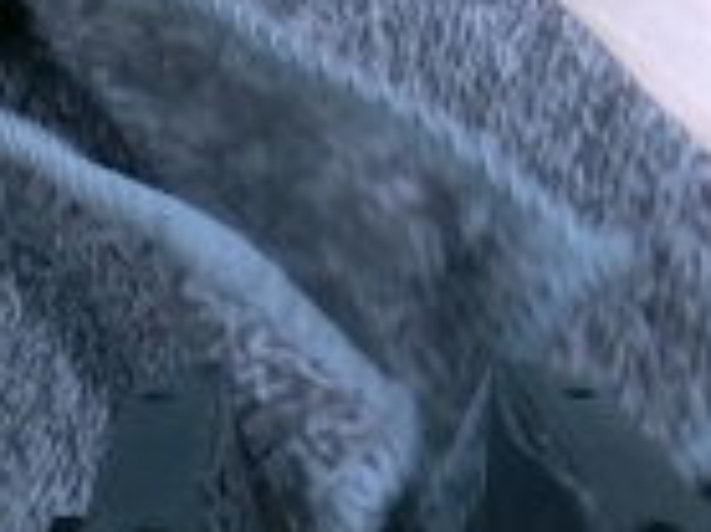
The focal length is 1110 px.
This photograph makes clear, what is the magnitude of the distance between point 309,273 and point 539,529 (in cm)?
6.9

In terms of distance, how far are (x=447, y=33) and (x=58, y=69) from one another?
0.202ft

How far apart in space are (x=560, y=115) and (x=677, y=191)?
0.082 ft

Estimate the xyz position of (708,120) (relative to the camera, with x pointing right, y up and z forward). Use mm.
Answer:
(52, 21, 175)

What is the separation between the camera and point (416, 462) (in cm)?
11.4

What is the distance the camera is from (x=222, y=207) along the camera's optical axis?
16.1 cm

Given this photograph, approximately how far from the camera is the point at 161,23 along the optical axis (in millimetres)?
169

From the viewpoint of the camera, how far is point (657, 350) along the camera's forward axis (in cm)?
11.8

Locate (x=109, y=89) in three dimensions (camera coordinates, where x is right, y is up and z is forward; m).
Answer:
(-0.038, 0.027, 0.173)

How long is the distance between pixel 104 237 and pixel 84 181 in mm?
10

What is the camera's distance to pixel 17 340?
15.3 centimetres

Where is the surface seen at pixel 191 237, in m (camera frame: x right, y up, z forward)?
(-0.022, 0.004, 0.149)

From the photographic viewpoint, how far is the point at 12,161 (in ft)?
0.561

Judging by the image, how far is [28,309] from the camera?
158 millimetres

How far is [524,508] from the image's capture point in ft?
0.289

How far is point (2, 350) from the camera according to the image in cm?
15.2

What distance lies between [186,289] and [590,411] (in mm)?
66
